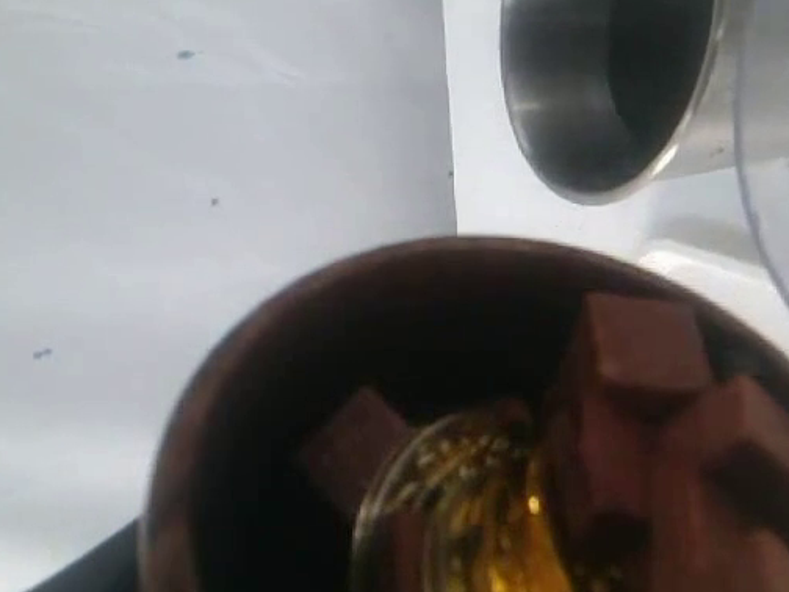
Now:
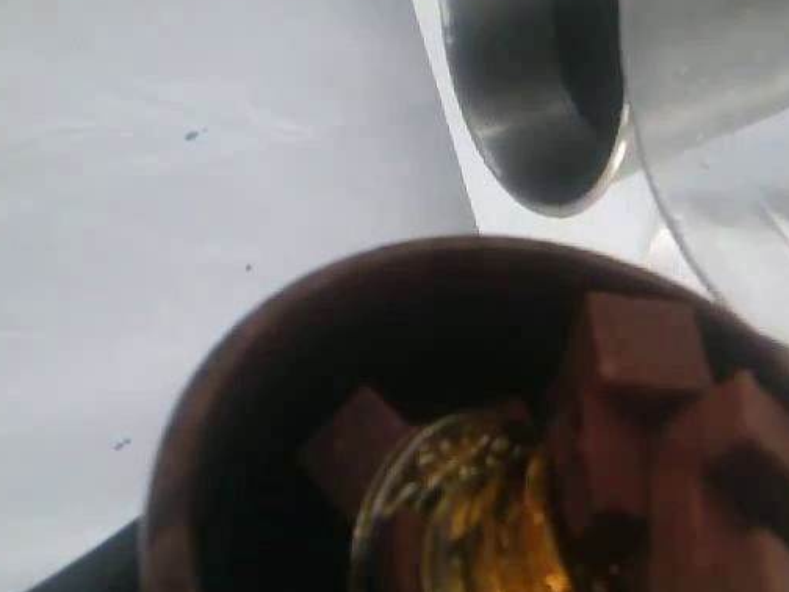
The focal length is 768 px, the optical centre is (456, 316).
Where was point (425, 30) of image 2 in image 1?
[444, 8]
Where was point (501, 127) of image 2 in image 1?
[539, 107]
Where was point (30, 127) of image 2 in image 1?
[19, 5]
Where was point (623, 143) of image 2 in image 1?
[676, 145]
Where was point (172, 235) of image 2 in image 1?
[145, 152]
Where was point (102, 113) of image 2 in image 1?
[98, 9]
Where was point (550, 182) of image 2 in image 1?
[581, 171]
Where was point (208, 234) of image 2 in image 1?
[183, 159]
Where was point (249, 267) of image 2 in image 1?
[215, 200]
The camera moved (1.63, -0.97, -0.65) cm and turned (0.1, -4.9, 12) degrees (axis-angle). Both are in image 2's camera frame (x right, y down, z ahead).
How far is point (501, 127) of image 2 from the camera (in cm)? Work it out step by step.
Match in image 1: (539, 107)
Lens distortion: small
Without the rotation = (539, 107) rotated by (-0.1, 4.9, -12) degrees = (560, 87)
Parallax in x = 560 - 501 = 59 px
Pixels from centre = 560 - 456 = 104 px
Depth = (focal length · move right - pixels from centre · move ahead) / parallax = (768 · 1.63 - 104 · (-0.65)) / 59 = (1251.84 - (-67.6)) / 59 = 1319.44 / 59 = 22.4 cm
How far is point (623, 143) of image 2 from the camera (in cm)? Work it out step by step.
Match in image 1: (676, 145)
Lens distortion: small
Without the rotation = (676, 145) rotated by (-0.1, 4.9, -12) degrees = (707, 92)
Parallax in x = 707 - 623 = 84 px
Pixels from centre = 707 - 456 = 251 px
Depth = (focal length · move right - pixels from centre · move ahead) / parallax = (768 · 1.63 - 251 · (-0.65)) / 84 = (1251.84 - (-163.15)) / 84 = 1414.99 / 84 = 16.8 cm
